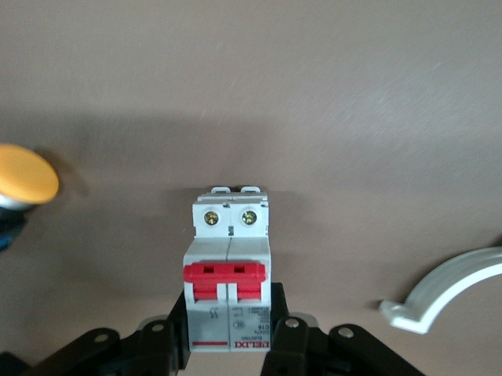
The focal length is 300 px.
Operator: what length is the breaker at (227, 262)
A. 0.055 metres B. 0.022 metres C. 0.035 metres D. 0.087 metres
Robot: D. 0.087 metres
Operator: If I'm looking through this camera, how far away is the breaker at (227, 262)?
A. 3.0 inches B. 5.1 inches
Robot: B. 5.1 inches
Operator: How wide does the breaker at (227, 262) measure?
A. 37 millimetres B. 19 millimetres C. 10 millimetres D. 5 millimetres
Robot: A. 37 millimetres
